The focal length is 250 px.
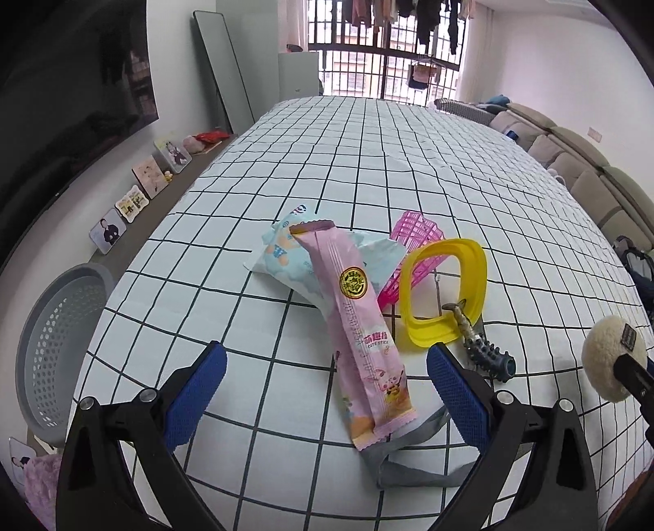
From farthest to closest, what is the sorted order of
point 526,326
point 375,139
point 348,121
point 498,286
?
point 348,121 > point 375,139 > point 498,286 > point 526,326

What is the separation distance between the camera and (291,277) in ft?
0.542

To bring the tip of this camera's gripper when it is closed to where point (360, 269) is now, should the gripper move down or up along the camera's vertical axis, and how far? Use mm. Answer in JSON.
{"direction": "up", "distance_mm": 37}

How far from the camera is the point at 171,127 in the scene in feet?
3.605

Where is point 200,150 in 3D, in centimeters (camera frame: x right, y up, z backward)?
(-78.7, 76.3, -126.8)

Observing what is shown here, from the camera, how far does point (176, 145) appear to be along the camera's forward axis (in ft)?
3.646

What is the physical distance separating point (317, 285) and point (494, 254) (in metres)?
0.198

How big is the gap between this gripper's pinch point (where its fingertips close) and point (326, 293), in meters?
0.024

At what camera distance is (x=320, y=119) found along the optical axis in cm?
51.7

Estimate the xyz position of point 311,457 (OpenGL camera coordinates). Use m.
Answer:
(-0.009, -0.103, -0.114)

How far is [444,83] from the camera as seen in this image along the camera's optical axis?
8.804 feet

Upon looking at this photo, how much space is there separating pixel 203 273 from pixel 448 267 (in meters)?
0.218

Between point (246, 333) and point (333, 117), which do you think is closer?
point (246, 333)

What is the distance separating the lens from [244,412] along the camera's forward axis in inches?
5.07

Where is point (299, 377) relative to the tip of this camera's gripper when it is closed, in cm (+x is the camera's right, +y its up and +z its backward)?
(-1.8, -3.0, -1.6)

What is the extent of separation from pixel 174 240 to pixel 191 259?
42 mm

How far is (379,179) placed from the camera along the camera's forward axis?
1.023ft

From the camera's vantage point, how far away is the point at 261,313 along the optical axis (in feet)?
0.579

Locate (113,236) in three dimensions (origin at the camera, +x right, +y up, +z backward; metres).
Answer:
(-0.875, 0.153, -0.736)

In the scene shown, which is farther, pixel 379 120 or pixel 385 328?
pixel 379 120

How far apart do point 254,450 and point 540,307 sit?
0.883ft

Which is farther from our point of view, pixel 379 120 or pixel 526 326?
pixel 379 120

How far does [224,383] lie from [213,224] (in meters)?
0.169

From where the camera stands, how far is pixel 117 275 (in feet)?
2.115

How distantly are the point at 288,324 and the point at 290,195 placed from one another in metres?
0.165

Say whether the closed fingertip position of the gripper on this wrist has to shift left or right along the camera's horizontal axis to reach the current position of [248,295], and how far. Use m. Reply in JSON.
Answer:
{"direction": "left", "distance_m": 0.061}

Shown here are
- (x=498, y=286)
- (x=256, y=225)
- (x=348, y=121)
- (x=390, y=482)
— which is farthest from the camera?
(x=348, y=121)
